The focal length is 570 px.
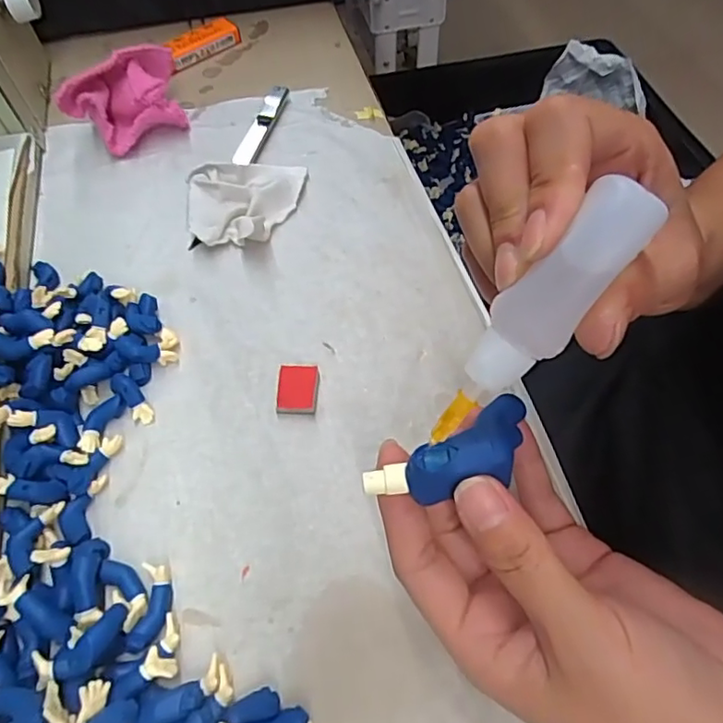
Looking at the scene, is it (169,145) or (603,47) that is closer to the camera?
(169,145)

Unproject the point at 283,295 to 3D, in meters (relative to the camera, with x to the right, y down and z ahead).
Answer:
(-0.041, -0.035, 0.298)

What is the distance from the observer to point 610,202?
0.138m

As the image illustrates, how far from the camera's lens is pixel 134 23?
0.426 meters

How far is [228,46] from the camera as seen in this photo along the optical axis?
1.349 feet

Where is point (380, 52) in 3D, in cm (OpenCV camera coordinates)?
(4.4, -70.5, 124.7)

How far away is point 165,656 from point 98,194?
257 millimetres

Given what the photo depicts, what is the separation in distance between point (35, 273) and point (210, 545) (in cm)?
17.9

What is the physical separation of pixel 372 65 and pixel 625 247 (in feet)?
4.458

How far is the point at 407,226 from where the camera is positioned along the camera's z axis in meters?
0.320

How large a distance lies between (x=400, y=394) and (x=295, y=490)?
0.064 m

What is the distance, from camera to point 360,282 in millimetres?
302

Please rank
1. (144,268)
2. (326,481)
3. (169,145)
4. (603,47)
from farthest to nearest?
1. (603,47)
2. (169,145)
3. (144,268)
4. (326,481)

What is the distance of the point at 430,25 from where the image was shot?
3.932 feet

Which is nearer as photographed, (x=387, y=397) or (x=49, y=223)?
(x=387, y=397)

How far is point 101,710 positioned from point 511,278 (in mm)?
187

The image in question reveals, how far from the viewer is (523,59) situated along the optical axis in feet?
2.165

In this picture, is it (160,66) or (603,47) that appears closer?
(160,66)

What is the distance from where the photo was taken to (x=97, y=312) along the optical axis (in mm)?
276

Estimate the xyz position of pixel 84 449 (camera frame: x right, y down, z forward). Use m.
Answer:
(-0.118, 0.037, 0.252)

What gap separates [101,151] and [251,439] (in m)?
0.228

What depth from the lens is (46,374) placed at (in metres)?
0.259

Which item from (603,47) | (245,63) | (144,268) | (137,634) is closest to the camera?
(137,634)
